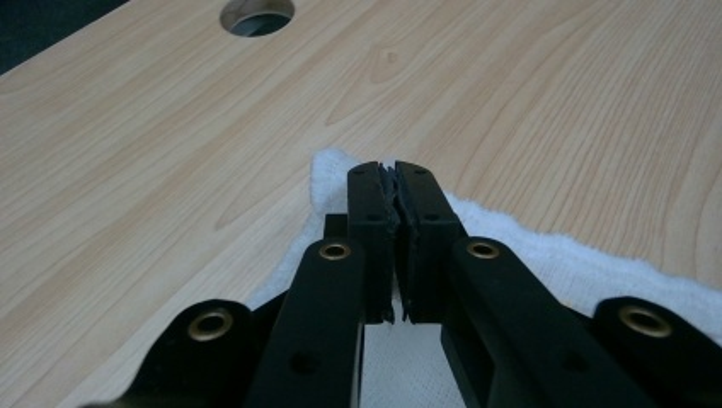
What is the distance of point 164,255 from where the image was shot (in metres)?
0.160

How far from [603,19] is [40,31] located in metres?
1.776

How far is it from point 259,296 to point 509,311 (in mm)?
113

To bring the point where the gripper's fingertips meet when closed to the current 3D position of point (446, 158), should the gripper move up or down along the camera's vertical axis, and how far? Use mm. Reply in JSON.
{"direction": "up", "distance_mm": 24}

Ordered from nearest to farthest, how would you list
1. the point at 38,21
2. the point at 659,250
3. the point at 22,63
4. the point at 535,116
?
the point at 659,250
the point at 535,116
the point at 22,63
the point at 38,21

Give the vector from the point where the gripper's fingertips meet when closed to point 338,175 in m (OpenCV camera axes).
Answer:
(-0.021, -0.015, 0.062)

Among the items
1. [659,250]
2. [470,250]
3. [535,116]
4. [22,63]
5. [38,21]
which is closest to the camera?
[470,250]

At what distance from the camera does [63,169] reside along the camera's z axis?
0.609ft

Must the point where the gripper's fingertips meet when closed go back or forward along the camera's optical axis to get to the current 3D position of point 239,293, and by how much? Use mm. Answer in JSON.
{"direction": "forward", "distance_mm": 40}

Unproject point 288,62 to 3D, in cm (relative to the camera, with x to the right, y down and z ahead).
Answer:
(-4.3, -8.5, 22.0)

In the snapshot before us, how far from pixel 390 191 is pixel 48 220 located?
6.67 inches

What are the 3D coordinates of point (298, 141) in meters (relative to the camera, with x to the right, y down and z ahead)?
(-0.032, -0.032, 0.190)

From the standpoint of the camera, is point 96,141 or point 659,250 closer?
point 659,250

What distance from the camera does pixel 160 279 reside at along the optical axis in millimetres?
155

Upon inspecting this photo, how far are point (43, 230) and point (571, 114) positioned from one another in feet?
0.868

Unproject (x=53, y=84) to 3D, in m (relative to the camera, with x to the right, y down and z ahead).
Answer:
(-0.182, -0.071, 0.217)

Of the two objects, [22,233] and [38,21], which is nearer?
[22,233]

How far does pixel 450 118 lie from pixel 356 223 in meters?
0.133

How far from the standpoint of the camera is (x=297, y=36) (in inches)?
9.11

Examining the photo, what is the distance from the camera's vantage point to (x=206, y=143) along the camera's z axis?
0.627ft

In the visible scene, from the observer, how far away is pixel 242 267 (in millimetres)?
157

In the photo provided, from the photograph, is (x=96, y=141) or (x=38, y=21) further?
(x=38, y=21)

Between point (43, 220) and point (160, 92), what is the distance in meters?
0.088

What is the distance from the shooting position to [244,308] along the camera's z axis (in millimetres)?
65

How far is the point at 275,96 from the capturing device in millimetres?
206

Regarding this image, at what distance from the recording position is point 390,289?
85 millimetres

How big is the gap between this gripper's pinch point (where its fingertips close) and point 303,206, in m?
0.070
